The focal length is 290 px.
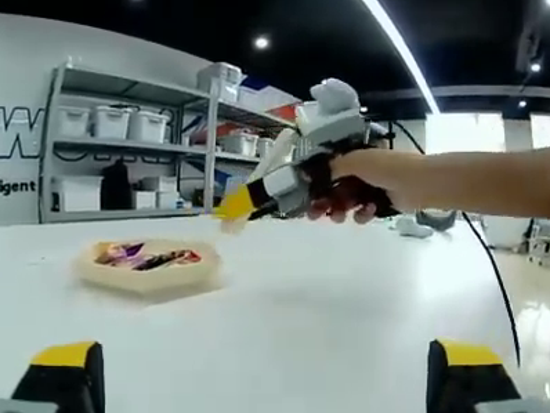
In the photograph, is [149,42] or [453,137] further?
[453,137]

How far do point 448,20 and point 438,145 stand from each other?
2.83 metres

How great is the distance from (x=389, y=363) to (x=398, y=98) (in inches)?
224.88

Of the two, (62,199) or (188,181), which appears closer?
(62,199)

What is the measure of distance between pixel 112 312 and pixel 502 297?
0.45 metres

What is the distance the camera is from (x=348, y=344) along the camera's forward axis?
20.8cm

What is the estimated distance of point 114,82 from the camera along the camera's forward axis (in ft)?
6.55

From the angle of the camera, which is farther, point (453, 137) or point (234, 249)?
point (453, 137)

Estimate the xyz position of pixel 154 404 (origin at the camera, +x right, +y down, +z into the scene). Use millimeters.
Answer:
(-66, 108, 123)

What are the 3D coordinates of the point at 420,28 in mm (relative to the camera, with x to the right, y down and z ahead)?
(1796, -2193, 2754)

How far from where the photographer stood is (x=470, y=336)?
0.20 m

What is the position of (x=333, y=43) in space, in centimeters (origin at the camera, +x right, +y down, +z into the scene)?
(79.8, -218.7, 342.1)

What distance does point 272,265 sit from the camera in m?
0.46

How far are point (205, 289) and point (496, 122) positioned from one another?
5.99 metres

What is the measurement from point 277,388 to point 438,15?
12.279 feet

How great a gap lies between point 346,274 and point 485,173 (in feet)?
0.84

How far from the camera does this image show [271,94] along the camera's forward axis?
13.618ft

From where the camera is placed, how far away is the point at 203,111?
3097 millimetres

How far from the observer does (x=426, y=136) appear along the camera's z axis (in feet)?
16.41

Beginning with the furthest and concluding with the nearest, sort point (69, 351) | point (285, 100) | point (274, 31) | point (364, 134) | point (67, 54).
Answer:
point (285, 100), point (274, 31), point (67, 54), point (364, 134), point (69, 351)

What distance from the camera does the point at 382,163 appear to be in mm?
266

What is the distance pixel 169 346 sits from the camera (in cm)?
19.1

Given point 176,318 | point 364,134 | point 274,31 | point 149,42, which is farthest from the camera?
point 274,31
